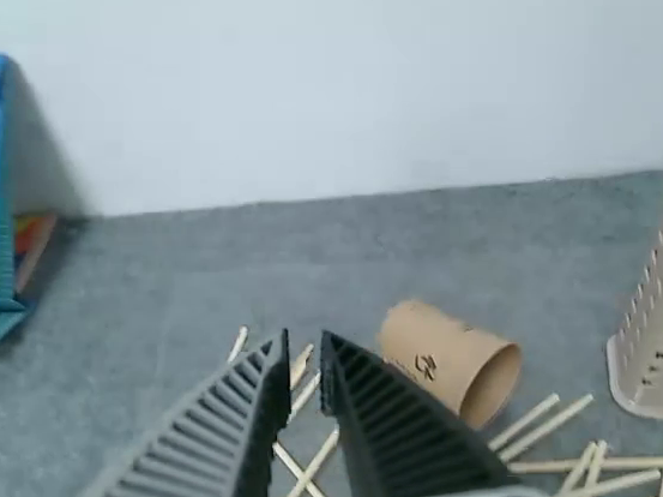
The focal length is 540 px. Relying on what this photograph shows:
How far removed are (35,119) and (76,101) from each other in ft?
0.16

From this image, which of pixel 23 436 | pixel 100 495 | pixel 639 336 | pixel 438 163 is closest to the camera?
pixel 100 495

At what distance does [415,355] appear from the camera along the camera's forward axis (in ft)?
1.25

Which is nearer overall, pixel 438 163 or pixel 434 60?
pixel 434 60

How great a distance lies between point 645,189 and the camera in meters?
0.56

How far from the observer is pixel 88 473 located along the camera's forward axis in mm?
388

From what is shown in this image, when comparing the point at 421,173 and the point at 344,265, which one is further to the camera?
the point at 421,173

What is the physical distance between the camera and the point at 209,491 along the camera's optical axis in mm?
81

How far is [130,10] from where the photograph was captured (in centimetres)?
46.0

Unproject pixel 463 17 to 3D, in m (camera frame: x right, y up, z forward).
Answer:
(0.114, 0.200, 0.474)

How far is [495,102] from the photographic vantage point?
0.53 m

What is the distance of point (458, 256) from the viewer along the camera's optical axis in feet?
1.69

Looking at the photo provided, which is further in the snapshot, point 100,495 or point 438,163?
point 438,163

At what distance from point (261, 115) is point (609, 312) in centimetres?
36.0

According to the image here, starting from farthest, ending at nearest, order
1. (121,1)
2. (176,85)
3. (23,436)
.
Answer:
1. (176,85)
2. (121,1)
3. (23,436)

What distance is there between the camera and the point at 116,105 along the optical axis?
51.7 cm

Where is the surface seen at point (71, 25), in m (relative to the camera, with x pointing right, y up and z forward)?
(-0.222, 0.190, 0.468)

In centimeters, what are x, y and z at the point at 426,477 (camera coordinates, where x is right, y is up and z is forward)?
(1.5, -3.6, 8.4)

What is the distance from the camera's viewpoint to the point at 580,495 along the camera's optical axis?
34.9 centimetres

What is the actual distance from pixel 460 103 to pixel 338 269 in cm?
20.0

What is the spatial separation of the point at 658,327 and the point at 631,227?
0.21 metres

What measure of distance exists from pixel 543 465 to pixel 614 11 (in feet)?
1.26

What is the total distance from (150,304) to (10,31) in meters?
0.26
